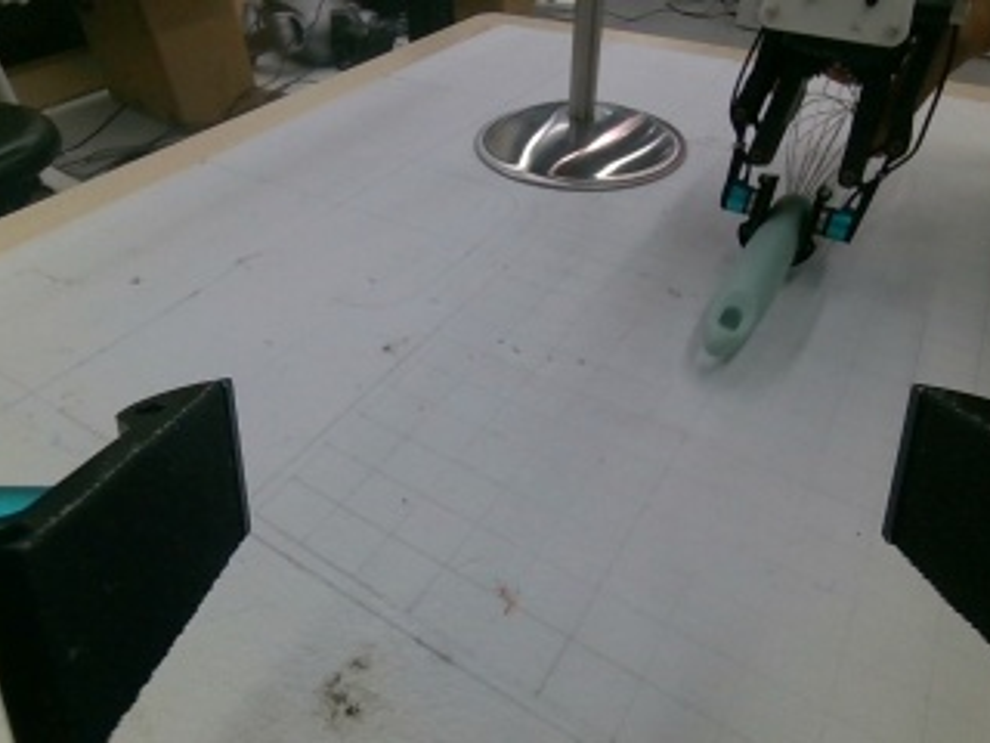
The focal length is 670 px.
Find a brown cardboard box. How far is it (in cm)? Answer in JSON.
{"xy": [168, 41], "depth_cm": 191.0}
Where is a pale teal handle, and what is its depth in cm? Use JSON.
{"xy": [737, 308], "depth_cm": 29.7}
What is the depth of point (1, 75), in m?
1.610
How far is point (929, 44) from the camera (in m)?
0.286
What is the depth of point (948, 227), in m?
0.389
